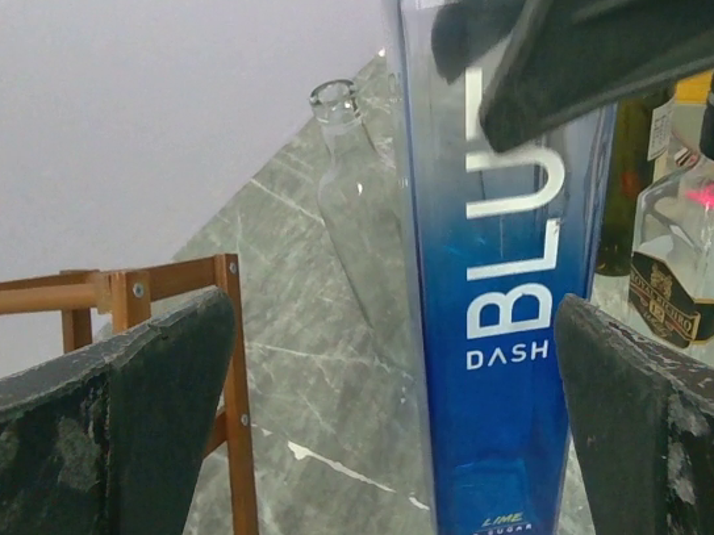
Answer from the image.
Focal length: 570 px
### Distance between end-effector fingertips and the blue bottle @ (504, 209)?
4.6 cm

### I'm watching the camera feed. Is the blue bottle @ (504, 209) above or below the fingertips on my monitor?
above

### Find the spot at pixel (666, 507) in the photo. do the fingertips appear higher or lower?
higher

